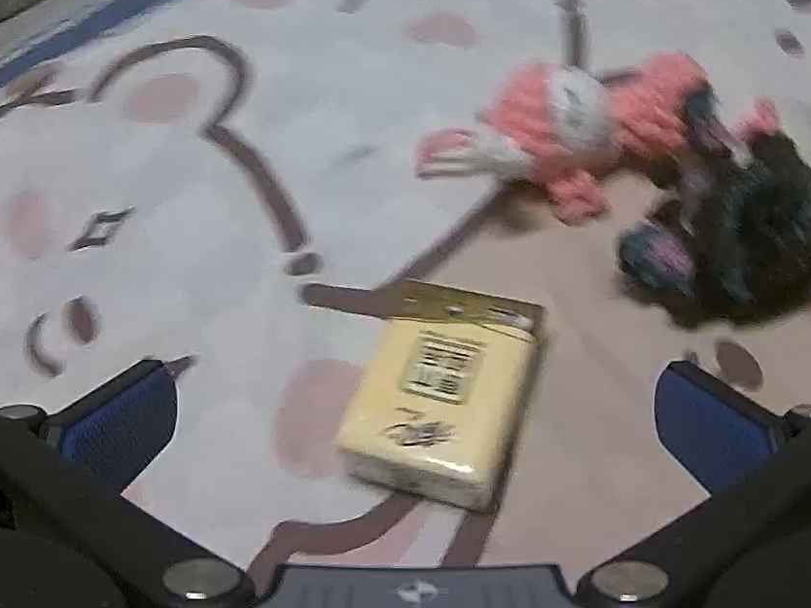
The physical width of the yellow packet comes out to 5.7 cm.
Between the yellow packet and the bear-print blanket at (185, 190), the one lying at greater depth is the bear-print blanket.
